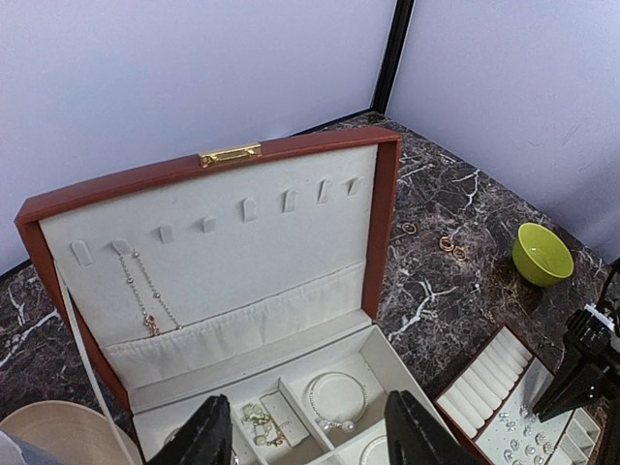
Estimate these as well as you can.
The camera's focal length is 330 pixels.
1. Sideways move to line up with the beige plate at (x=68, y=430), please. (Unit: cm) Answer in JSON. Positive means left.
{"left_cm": 21.9}
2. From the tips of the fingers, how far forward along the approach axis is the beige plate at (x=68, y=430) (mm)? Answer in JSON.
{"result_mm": 61}
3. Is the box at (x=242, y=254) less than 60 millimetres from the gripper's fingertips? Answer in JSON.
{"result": false}
